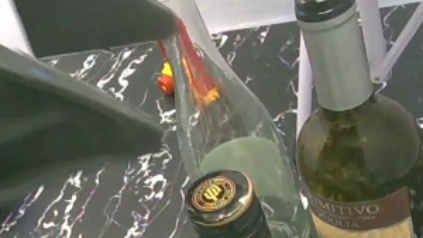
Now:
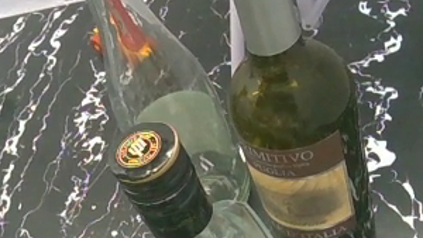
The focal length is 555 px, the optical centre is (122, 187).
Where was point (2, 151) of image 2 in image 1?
[66, 182]
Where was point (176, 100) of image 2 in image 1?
[242, 145]
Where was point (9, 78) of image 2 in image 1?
hidden
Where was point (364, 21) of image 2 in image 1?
out of view
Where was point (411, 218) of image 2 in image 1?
out of view
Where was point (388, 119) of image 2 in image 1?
out of view
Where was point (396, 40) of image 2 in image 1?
out of view
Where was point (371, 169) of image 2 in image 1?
out of view
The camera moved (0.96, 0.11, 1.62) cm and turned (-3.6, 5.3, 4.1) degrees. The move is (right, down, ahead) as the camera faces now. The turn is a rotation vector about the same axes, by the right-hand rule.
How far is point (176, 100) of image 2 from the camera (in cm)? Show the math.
In image 1: (242, 145)
Lens distortion: small
Without the rotation = (242, 145) rotated by (3.6, -5.3, -4.1) degrees = (185, 104)
Disparity in x = 185 - 176 = 9 px, too small to triangulate
Depth ≈ 41.8 cm
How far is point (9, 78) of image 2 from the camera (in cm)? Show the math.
In image 1: hidden, so can't triangulate
Depth ≈ 84.7 cm
